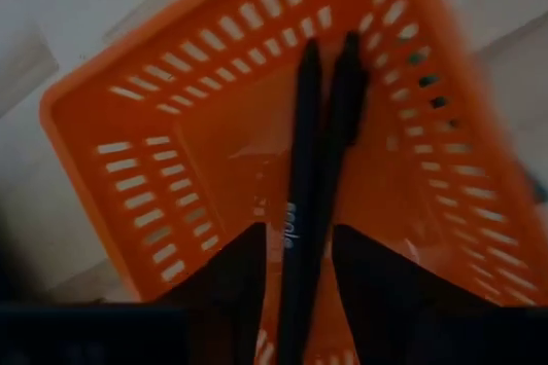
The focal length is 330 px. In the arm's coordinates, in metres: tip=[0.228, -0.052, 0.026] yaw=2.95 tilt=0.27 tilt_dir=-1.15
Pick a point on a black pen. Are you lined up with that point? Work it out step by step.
Black pen: pixel (296, 201)
Going straight down, the gripper lands at: (308, 221)
Offset right in the picture ≈ -0.006 m
Offset up in the picture ≈ 0.008 m
Picture right, in the arm's axes = (cos(yaw), sin(yaw)) = (cos(2.95), sin(2.95)) = (-0.982, 0.190)
Picture up, in the arm's axes = (-sin(yaw), cos(yaw)) = (-0.190, -0.982)
Move = offset right × picture right + offset up × picture up = -0.006 × (-0.982, 0.190) + 0.008 × (-0.190, -0.982) = (0.004, -0.009) m
Goal = tip + move = (0.228, -0.052) + (0.004, -0.009) = (0.232, -0.061) m
Distance to move = √(0.004² + (-0.009)²) = 0.010 m
Lined up (within 0.02 m)? 0.010 < 0.02, so yes
